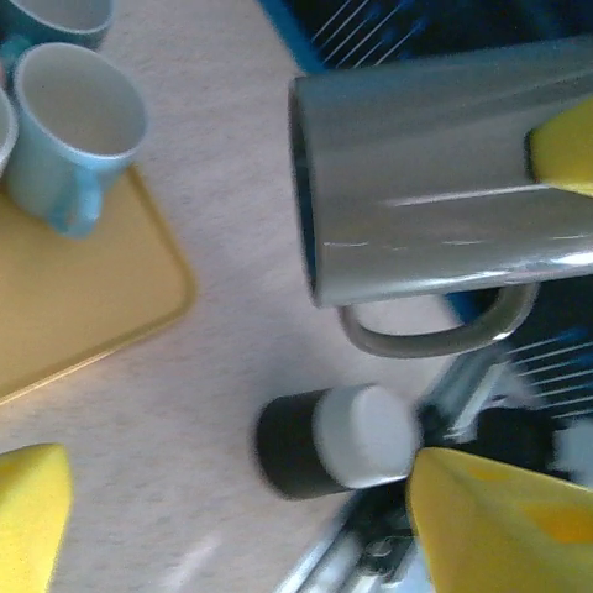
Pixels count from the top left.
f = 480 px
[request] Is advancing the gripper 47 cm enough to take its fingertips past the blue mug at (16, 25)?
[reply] Yes
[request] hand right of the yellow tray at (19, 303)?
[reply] Yes
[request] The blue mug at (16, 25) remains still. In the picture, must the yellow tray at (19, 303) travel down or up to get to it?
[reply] up
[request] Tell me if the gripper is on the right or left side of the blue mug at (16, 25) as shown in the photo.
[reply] right
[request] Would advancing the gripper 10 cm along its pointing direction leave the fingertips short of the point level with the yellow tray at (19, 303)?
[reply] Yes
